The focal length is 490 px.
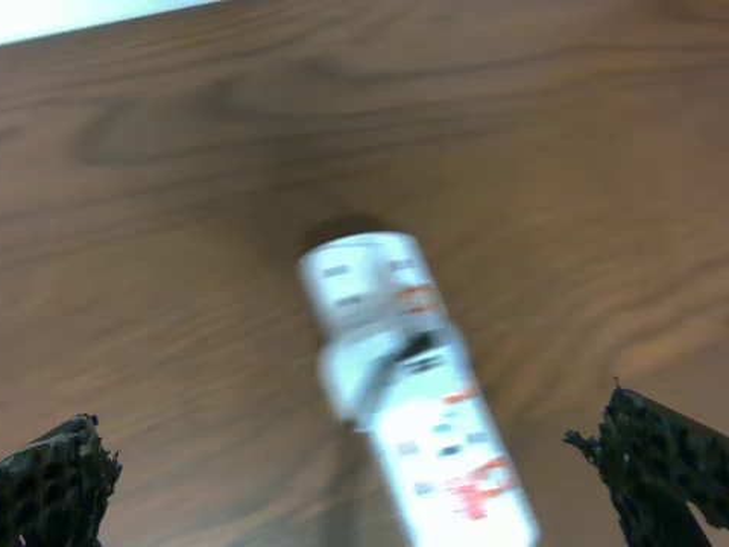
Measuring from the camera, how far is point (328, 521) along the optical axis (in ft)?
0.905

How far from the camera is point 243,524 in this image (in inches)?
10.54

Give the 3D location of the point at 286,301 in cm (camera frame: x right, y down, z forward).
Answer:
(-4.9, 1.7, 30.4)

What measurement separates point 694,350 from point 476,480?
187mm

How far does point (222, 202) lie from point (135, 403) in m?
0.132

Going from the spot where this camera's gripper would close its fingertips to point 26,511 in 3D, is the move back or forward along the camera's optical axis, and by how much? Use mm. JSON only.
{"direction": "back", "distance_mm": 21}

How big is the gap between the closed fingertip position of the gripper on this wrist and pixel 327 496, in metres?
0.207

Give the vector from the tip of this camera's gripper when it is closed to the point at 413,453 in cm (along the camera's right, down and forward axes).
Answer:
(3.2, 6.5, 18.0)

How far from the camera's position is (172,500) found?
0.868 feet

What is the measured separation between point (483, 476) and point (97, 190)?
0.286 metres

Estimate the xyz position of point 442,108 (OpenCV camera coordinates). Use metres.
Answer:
(0.056, -0.119, 0.359)

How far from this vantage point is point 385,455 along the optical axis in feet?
0.935

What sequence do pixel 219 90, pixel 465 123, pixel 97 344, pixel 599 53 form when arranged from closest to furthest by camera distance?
pixel 97 344 < pixel 219 90 < pixel 465 123 < pixel 599 53

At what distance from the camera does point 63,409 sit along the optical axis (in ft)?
0.876

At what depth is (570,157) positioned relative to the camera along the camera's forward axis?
0.365 meters

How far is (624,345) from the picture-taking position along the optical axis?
0.336 metres

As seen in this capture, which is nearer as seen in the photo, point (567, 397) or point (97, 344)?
point (97, 344)

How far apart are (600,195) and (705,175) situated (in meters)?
0.090

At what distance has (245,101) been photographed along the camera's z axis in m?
0.334

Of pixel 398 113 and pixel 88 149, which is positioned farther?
pixel 398 113

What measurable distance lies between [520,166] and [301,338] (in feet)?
0.646

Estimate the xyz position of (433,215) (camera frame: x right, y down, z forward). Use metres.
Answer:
(0.046, -0.040, 0.336)

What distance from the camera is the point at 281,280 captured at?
0.307m

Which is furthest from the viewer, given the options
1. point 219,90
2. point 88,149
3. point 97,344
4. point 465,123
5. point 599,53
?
point 599,53

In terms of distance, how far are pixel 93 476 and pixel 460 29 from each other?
1.270ft

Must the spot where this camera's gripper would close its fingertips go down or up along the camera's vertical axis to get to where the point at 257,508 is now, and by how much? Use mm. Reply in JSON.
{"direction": "down", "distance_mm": 96}

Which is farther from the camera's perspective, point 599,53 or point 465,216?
point 599,53
